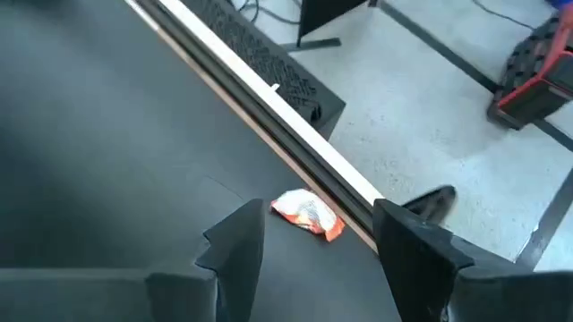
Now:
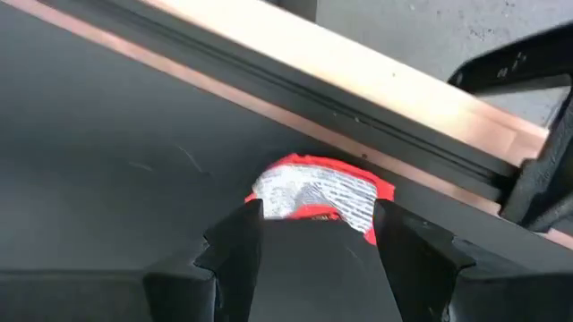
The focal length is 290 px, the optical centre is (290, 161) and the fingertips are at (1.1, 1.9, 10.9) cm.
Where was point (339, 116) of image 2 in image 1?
[326, 179]
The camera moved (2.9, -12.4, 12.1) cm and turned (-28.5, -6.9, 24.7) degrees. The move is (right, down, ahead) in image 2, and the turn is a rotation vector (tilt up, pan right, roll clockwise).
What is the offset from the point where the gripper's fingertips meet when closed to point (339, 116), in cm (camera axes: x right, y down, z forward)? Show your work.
Match in image 1: (326, 179)
Lens distortion: small
Corrected for the turn = (326, 179) rotated by (28.5, 6.9, -24.7) degrees = (339, 1)
Shift in y = 1 − 116 = -115 px
Pixels from centre = 1 − 161 = -160 px
Depth = (focal length × move down − pixels from centre × move ahead) ÷ shift = (290 × (-12.4) − (-160) × 12.1) ÷ (-115) = (-3596 − (-1936)) ÷ (-115) = -1660 ÷ (-115) = 14.4 cm
Right of the camera = (x − centre x) × depth ÷ focal length = (339 − 290) × 14.4 ÷ 290 = 2.4 cm
Down from the camera = (y − centre y) × depth ÷ focal length = (116 − 161) × 14.4 ÷ 290 = -2.2 cm
From the fingertips = (right, down, depth) − fingertips = (2.4, -2.2, 14.4) − (1.1, 1.9, 10.9) = (1.3, -4.1, 3.5) cm
Is that point where the fingertips would close? no
